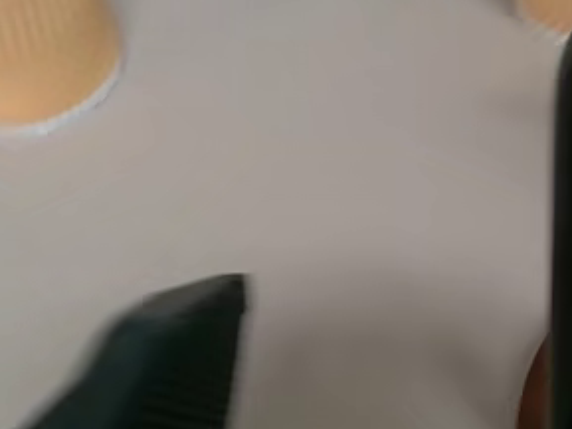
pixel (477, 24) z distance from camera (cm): 25.4
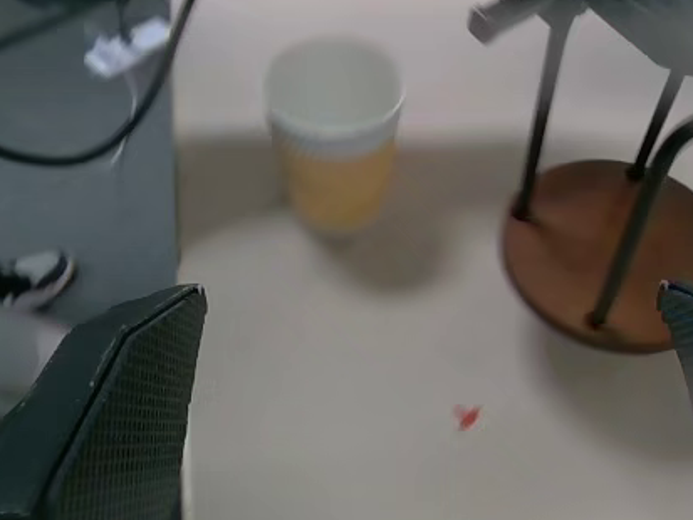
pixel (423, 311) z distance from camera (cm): 34.9
